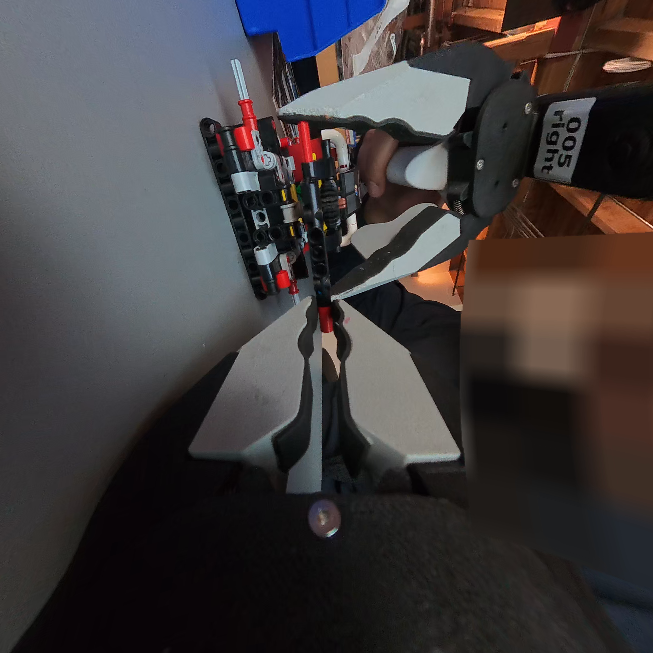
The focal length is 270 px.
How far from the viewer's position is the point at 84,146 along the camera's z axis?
0.067 m

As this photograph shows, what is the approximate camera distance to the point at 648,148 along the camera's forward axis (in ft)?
0.389

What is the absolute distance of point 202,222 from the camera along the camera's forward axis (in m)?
0.115

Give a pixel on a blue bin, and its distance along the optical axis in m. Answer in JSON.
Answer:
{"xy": [307, 24], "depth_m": 0.196}

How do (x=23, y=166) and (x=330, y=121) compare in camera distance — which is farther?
(x=330, y=121)

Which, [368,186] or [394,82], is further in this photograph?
[368,186]

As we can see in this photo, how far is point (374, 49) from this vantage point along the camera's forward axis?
587mm

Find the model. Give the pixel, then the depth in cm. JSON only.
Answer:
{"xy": [268, 198], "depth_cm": 13.2}

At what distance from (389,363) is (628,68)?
148.79 inches

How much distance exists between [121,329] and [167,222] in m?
0.043

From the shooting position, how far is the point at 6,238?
1.96 inches

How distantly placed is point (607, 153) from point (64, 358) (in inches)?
8.90

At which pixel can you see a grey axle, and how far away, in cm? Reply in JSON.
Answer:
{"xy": [239, 79], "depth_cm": 12.1}

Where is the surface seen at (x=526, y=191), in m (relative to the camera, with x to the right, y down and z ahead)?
(2.768, -1.867, 3.783)

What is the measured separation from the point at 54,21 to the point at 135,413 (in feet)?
0.310

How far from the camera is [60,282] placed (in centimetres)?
5.8

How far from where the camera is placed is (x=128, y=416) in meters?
0.070

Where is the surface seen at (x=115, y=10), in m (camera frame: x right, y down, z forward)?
(-0.063, -0.095, 0.083)

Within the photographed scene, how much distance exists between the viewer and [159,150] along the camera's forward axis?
9.4 cm

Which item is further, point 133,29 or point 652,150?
point 652,150
